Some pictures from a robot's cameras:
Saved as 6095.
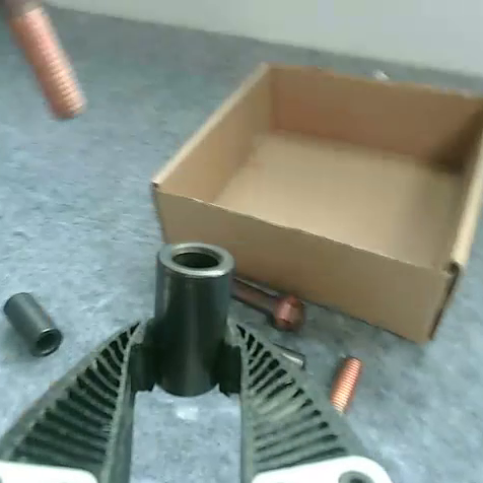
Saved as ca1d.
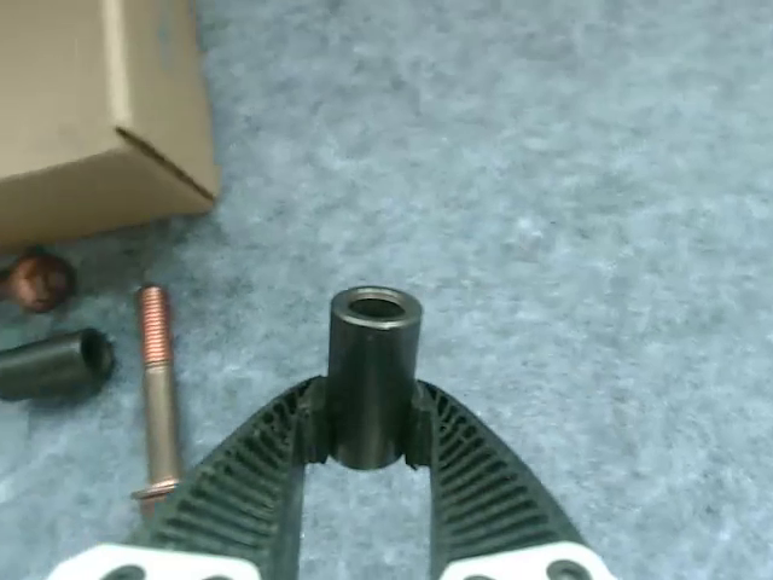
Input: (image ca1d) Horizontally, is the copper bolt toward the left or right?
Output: left
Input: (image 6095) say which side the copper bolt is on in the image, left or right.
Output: right
